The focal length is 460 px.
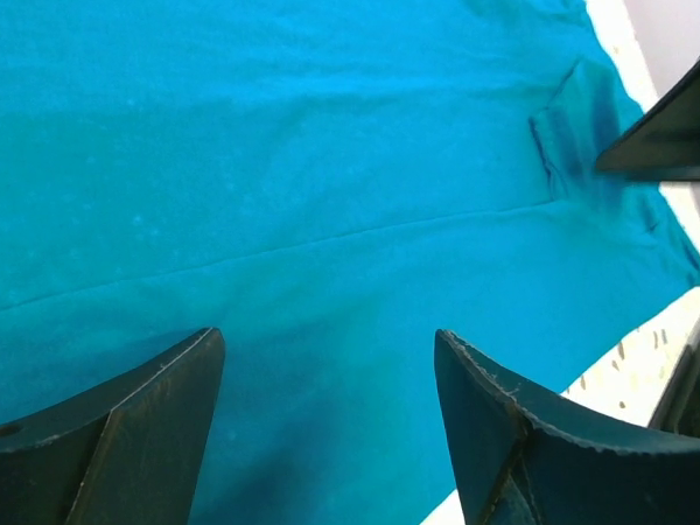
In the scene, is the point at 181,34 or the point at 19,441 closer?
the point at 19,441

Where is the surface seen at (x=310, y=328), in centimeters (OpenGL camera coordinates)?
(-1.5, -2.5, -17.5)

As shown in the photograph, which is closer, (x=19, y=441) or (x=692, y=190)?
(x=19, y=441)

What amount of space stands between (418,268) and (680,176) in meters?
0.201

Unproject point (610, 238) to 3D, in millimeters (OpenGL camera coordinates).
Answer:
(208, 19, -360)

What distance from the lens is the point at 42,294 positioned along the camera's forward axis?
124mm

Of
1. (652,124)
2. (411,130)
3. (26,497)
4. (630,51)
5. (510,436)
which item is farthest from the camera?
(630,51)

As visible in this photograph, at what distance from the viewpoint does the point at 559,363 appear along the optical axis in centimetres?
27.9

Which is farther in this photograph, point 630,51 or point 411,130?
point 630,51

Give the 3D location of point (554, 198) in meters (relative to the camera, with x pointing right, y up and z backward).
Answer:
(0.146, 0.045, -0.323)

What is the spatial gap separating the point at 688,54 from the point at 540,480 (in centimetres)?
68.9

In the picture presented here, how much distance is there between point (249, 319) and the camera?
16.0 cm

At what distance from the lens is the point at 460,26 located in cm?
29.4

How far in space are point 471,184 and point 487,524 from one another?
20.1cm

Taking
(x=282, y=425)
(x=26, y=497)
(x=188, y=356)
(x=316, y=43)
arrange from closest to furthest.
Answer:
(x=26, y=497)
(x=188, y=356)
(x=282, y=425)
(x=316, y=43)

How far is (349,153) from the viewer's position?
208 millimetres

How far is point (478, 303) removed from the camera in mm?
243

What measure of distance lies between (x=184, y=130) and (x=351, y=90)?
3.50 inches

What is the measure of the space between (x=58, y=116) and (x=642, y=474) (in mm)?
164

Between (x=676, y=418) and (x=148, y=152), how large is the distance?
423 mm

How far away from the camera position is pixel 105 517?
76mm

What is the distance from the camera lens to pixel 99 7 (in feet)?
0.500

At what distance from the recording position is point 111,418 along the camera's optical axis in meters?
0.079
